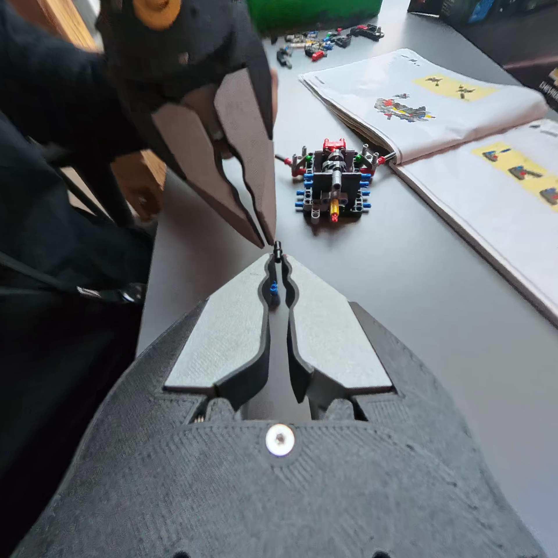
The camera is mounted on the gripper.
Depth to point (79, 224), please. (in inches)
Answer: 8.8
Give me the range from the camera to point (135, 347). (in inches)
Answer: 8.8
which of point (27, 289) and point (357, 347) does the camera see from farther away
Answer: point (27, 289)
